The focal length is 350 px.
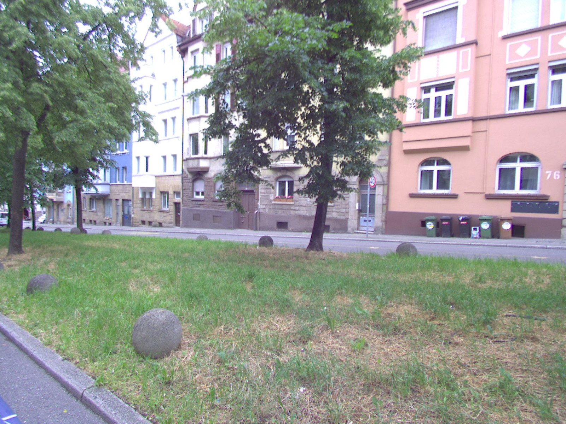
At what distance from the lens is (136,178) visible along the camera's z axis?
32.5 metres

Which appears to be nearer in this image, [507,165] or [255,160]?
[255,160]

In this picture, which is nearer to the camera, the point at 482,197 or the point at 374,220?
the point at 482,197

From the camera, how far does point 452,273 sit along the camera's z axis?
19.7ft

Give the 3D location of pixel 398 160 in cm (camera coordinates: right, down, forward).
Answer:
(573, -252, 1807)

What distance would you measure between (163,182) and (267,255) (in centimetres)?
2527

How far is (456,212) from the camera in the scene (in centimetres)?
1648

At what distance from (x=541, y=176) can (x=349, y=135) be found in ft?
34.9

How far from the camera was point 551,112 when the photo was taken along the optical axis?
14354 mm

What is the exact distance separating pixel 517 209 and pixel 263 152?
39.9ft

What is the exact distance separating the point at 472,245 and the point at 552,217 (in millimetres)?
3615

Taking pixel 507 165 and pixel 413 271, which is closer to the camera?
pixel 413 271

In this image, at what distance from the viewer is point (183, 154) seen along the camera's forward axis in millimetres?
29453

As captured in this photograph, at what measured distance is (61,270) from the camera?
7.55 metres

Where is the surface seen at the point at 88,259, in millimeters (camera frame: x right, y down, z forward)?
(-4927, 1175, 8657)

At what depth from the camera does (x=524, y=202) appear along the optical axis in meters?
15.0

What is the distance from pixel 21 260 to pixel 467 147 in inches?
679

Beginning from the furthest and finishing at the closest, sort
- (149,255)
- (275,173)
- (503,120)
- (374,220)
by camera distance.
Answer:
(275,173), (374,220), (503,120), (149,255)

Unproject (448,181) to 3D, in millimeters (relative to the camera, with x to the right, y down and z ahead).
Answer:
(7759, -1422, 17223)

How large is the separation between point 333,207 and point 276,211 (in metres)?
4.22

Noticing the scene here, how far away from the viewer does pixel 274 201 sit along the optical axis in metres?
23.2

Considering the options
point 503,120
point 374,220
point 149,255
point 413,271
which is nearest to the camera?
point 413,271

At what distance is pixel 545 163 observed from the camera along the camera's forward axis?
14.5m
